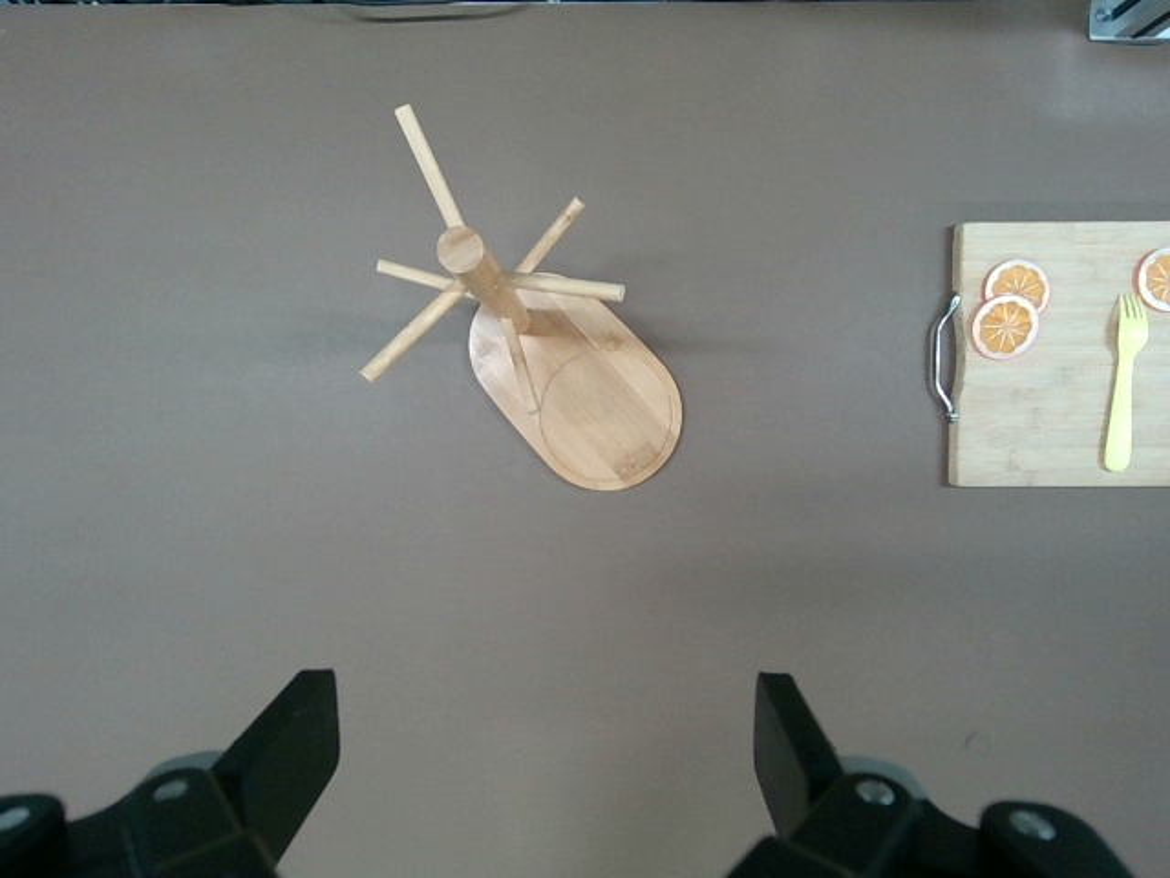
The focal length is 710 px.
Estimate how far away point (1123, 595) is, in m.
0.662
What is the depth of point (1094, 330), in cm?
63.5
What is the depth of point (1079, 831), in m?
0.096
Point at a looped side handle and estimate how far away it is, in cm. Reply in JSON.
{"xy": [953, 306], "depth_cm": 64.0}
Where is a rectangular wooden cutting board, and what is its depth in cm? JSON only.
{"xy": [1033, 410], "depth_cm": 63.8}
